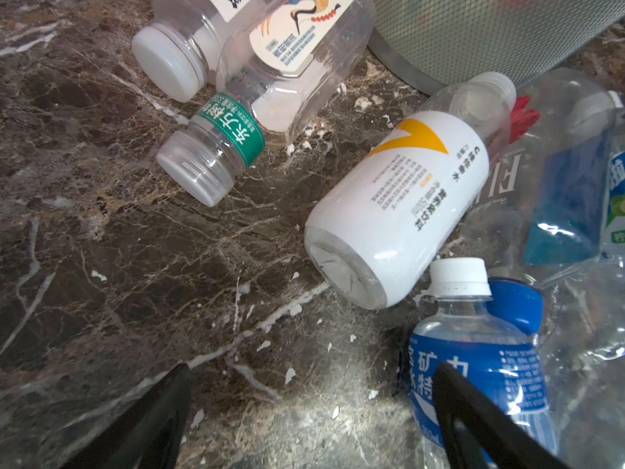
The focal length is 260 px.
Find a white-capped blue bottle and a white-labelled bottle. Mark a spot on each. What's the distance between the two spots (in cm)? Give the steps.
White-capped blue bottle: at (462, 336), depth ~ 13.5 cm
White-labelled bottle: at (384, 220), depth ~ 12.3 cm
Gap in the image plane ~ 7.0 cm
Depth gap = 13.5 - 12.3 = 1.2 cm
Total distance = sqrt(gap in the image plane**2 + depth gap**2) = sqrt(7.0**2 + 1.2**2) = 7.1 cm
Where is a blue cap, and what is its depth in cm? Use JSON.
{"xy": [516, 303], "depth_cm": 15.3}
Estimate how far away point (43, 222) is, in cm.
15.7
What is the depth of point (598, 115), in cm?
18.3
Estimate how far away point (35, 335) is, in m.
0.143
